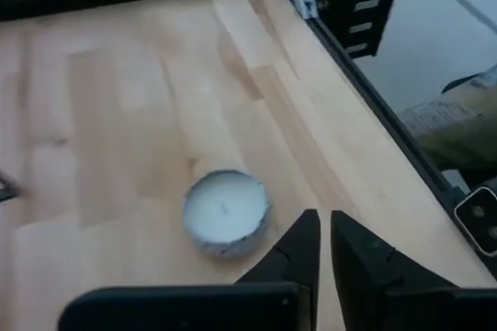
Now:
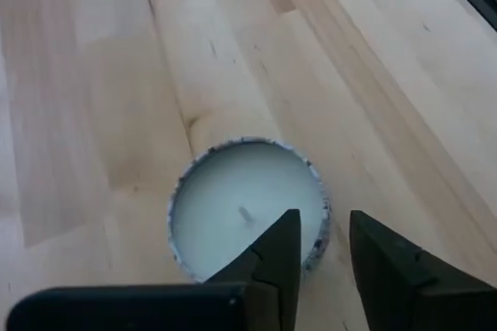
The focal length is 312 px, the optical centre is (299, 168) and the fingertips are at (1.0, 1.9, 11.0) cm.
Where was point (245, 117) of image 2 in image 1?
[226, 160]
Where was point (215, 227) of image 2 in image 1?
[209, 214]
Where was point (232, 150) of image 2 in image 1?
[219, 175]
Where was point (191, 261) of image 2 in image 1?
[198, 230]
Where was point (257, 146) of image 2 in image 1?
[232, 174]
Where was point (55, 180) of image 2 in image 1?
[101, 190]
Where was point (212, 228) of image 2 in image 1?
[207, 214]
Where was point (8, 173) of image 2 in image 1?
[68, 185]
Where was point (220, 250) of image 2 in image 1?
[214, 226]
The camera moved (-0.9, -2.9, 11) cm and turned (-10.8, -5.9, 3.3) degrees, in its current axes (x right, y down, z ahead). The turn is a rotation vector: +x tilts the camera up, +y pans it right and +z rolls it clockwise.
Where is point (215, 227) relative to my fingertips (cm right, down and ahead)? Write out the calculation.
Same point in image 1: (209, 214)
Lens distortion: small
Corrected for the turn = (209, 214) rotated by (10.8, 5.9, -3.3) degrees = (245, 158)
Shift in y = 158 - 227 = -69 px
Pixels from centre = 158 - 168 = -10 px
Depth = (focal length * move down - pixels from centre * move ahead) / shift = (312 * (-2.9) - (-10) * 11) / (-69) = (-904.8 - (-110)) / (-69) = -794.8 / (-69) = 11.5 cm
Right of the camera = (x - centre x) * depth / focal length = (215 - 299) * 11.5 / 312 = -3.1 cm
Down from the camera = (y - centre y) * depth / focal length = (227 - 168) * 11.5 / 312 = 2.2 cm
From the fingertips = (right, down, depth) - fingertips = (-3.1, 2.2, 11.5) - (1.0, 1.9, 11.0) = (-4.1, 0.3, 0.5) cm
Is that point where the fingertips would close? maybe
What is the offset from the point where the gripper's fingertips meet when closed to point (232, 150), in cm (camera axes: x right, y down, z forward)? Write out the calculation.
Same point in image 1: (219, 175)
Lens distortion: small
Corrected for the turn = (219, 175) rotated by (10.8, 5.9, -3.3) degrees = (251, 120)
Shift in y = 120 - 150 = -30 px
Pixels from centre = 120 - 168 = -48 px
Depth = (focal length * move down - pixels from centre * move ahead) / shift = (312 * (-2.9) - (-48) * 11) / (-30) = (-904.8 - (-528)) / (-30) = -376.8 / (-30) = 12.6 cm
Right of the camera = (x - centre x) * depth / focal length = (232 - 299) * 12.6 / 312 = -2.7 cm
Down from the camera = (y - centre y) * depth / focal length = (150 - 168) * 12.6 / 312 = -0.7 cm
From the fingertips = (right, down, depth) - fingertips = (-2.7, -0.7, 12.6) - (1.0, 1.9, 11.0) = (-3.7, -2.6, 1.6) cm
Is that point where the fingertips would close? no
